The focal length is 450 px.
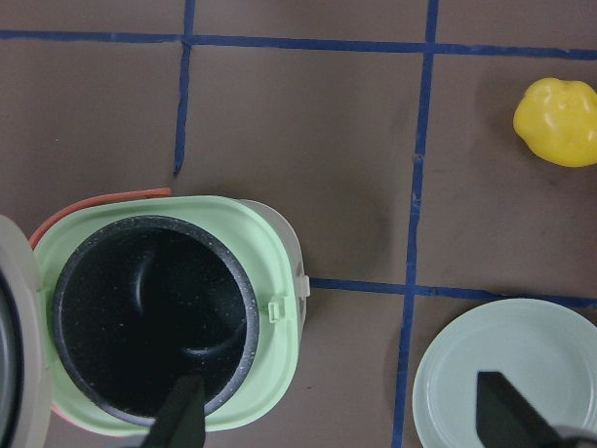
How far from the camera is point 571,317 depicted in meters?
0.420

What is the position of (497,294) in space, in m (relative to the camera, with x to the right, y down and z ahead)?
(0.197, 0.070, 0.445)

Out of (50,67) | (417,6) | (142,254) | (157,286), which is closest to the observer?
(142,254)

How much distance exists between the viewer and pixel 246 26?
0.456m

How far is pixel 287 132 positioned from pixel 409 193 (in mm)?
138

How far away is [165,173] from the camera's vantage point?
1.550 feet

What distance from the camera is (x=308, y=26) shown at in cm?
45.0

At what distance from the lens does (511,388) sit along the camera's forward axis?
13.3cm

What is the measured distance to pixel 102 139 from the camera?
47.7cm

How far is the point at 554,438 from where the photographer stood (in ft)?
0.366

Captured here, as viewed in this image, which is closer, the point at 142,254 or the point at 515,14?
the point at 142,254

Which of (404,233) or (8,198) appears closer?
(404,233)

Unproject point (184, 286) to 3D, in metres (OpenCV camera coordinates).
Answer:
(-0.104, 0.057, 0.418)

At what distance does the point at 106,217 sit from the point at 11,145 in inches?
10.21

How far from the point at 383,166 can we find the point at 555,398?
28.4 cm

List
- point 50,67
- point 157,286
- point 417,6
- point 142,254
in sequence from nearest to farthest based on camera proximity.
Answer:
point 142,254 < point 157,286 < point 417,6 < point 50,67

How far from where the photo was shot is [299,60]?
17.81 inches

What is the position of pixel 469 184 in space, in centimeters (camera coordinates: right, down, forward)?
(16.9, -3.9, 44.2)

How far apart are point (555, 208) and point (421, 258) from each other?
0.451 ft

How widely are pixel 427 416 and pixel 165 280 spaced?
0.938 ft

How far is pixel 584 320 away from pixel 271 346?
1.015 ft

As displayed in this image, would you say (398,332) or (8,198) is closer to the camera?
(398,332)

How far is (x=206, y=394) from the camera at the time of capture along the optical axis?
309mm
